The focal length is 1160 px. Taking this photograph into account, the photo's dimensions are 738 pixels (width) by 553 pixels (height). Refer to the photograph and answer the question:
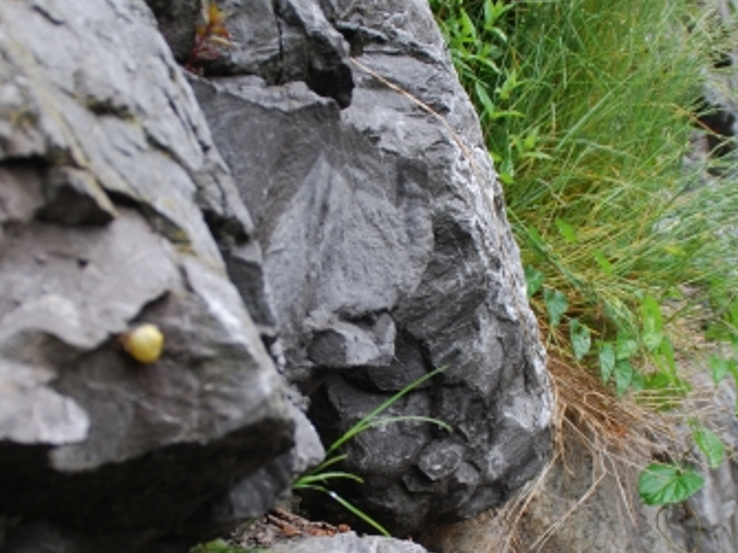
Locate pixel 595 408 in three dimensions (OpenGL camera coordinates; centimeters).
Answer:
(67, -39, -338)

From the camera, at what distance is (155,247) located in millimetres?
1498

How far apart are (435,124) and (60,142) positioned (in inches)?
54.5

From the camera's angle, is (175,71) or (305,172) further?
(305,172)

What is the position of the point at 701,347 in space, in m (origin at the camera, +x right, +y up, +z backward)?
(1.10, -0.23, -3.80)

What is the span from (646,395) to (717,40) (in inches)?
77.3

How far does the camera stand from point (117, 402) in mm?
1364

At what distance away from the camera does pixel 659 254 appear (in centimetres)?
370

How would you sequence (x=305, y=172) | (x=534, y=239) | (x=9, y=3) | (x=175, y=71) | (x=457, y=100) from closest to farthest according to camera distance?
(x=9, y=3), (x=175, y=71), (x=305, y=172), (x=457, y=100), (x=534, y=239)

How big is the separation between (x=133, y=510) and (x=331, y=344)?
0.90 meters

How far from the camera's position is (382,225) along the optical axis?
2498 mm

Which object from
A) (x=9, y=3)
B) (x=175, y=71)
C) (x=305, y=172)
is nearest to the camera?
(x=9, y=3)

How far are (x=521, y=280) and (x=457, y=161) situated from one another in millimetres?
415

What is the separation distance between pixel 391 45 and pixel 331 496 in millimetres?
1114

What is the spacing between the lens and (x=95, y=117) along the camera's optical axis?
157cm

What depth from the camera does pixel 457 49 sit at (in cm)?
361

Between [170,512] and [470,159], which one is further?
[470,159]

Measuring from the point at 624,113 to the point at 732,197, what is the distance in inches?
19.0

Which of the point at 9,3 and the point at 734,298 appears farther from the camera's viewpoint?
the point at 734,298

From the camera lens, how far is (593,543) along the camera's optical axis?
3.15m

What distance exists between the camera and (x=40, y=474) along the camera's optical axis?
132 cm

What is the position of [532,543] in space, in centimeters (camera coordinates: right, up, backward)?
(43, -70, -297)

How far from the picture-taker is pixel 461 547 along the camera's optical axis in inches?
111
